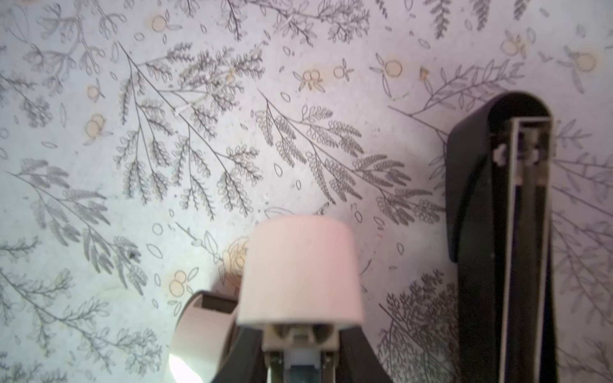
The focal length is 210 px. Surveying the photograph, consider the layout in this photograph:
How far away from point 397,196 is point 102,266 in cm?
16.8

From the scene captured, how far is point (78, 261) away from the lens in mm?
125

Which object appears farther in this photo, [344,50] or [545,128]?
[344,50]

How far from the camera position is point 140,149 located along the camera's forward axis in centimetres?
12.3

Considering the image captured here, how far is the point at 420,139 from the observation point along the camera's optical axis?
108 millimetres

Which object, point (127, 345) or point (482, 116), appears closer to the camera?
point (482, 116)

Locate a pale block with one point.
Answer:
[298,272]

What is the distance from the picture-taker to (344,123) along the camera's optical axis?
0.368 feet

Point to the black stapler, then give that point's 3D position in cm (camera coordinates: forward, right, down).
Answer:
[518, 232], at (7.8, 7.8, 1.6)

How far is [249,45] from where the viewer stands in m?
0.119

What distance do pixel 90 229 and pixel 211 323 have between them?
0.097 m

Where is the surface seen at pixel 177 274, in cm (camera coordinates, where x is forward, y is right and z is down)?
(11.8, -6.9, 4.6)

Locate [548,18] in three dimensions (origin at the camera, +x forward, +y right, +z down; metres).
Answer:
(0.104, 0.120, -0.076)

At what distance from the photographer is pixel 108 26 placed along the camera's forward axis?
0.420ft

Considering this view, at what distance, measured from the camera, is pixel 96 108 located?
4.99 inches

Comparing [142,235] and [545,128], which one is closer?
[545,128]

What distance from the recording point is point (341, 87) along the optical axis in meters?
0.113

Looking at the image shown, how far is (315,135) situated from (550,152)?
3.53 inches

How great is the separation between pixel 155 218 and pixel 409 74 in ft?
0.508
